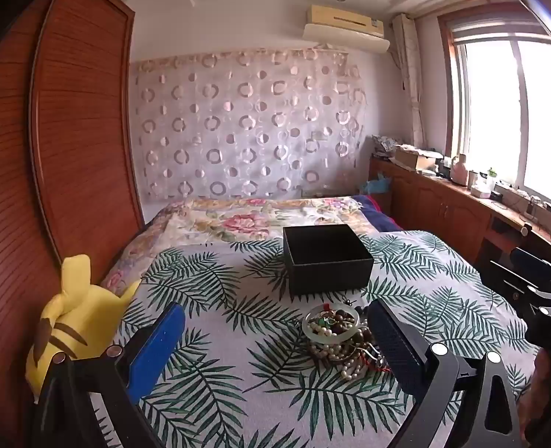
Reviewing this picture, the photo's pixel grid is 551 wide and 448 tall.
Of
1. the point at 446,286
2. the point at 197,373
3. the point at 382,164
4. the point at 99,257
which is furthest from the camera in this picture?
the point at 382,164

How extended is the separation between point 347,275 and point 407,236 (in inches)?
11.21

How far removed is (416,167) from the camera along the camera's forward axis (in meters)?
1.577

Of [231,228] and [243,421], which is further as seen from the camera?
[231,228]

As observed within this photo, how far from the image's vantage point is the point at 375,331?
9.0cm

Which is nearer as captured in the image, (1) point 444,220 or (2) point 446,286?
(2) point 446,286

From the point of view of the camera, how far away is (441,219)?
1322 mm

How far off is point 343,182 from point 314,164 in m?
0.373

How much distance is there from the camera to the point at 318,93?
1.922 m

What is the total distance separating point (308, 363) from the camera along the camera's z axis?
22.5 cm

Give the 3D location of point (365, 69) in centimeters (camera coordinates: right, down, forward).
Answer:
(92.8, -164.5, 184.8)

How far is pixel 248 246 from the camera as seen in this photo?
47.5 cm

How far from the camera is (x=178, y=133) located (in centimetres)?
191.9

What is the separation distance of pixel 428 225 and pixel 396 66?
184.7cm

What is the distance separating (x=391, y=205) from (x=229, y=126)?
1688 millimetres

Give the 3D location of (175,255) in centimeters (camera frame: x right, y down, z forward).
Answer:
(-21.0, 6.5, 44.4)

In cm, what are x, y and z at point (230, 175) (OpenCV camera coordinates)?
(-43.7, -47.2, 216.3)

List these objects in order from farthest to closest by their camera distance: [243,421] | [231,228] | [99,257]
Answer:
[231,228]
[99,257]
[243,421]

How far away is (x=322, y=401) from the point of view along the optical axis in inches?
7.01

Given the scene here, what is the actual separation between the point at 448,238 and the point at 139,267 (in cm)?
181.7

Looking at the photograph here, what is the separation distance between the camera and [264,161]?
2156mm

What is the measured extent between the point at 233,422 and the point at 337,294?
0.793 ft

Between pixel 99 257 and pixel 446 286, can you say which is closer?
pixel 446 286
